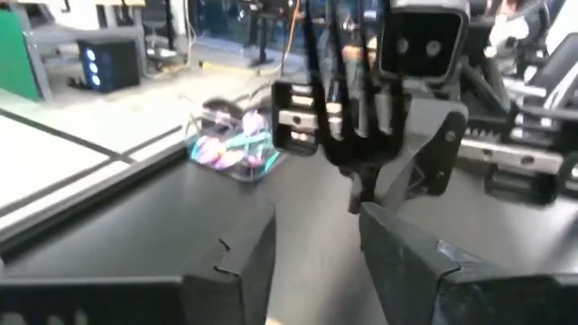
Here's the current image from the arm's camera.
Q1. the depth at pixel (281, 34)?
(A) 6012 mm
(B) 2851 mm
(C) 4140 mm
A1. (C) 4140 mm

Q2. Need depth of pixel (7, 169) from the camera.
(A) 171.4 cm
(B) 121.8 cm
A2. (A) 171.4 cm

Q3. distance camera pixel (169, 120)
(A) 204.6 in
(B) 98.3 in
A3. (B) 98.3 in

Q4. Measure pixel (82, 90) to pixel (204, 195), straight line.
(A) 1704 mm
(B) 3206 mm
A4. (B) 3206 mm

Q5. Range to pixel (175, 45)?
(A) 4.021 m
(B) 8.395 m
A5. (A) 4.021 m

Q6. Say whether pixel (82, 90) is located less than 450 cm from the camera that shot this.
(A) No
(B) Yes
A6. (B) Yes

